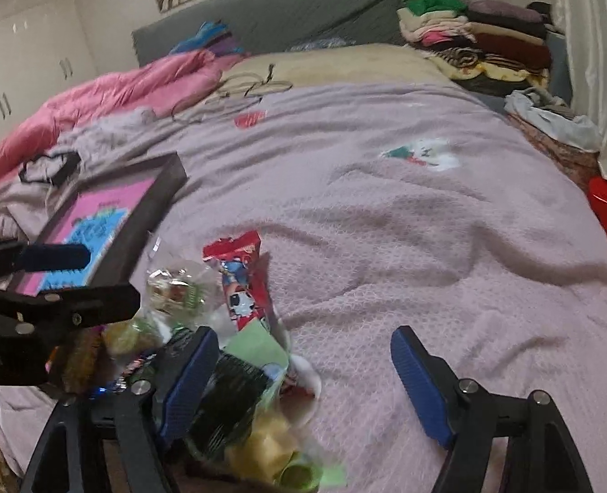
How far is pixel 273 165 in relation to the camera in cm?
30.0

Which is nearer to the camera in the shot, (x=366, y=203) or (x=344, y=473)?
(x=344, y=473)

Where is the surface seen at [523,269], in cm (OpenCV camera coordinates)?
(16.0, 1.5, 15.5)

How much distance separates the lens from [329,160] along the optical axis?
0.28 m

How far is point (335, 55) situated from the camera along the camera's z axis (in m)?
1.06

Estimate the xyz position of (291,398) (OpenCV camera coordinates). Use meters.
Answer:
(-0.006, 0.079, 0.129)

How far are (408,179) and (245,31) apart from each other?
204.2cm

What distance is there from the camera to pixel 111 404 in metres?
0.06

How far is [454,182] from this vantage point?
20.2 cm

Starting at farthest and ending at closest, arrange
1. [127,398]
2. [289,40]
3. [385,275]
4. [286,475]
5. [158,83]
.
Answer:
[289,40]
[158,83]
[385,275]
[286,475]
[127,398]

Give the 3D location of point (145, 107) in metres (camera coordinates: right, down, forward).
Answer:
(-0.414, -0.369, 0.578)

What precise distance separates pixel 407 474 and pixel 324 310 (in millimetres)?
105

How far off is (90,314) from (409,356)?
128 mm

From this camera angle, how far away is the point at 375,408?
0.391 ft

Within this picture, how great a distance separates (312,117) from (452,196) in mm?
275

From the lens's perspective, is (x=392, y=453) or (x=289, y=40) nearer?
(x=392, y=453)

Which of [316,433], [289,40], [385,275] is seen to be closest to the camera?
[316,433]

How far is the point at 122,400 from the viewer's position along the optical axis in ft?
0.20

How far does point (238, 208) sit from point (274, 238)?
0.234ft

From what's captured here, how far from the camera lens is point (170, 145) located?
0.44 metres

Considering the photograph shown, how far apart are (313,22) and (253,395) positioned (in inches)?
81.38

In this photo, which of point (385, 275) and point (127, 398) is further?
point (385, 275)

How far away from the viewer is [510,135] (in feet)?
0.99
